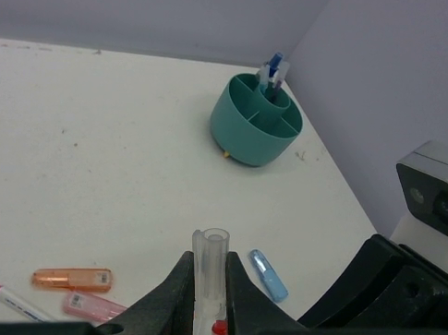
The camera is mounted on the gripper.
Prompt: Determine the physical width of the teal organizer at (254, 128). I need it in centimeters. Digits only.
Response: 14

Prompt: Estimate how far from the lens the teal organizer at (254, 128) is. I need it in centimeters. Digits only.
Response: 56

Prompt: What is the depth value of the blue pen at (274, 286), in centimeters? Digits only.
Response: 53

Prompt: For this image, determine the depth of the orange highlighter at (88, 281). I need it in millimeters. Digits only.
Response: 410

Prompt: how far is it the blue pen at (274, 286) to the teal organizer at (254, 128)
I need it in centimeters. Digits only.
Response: 24

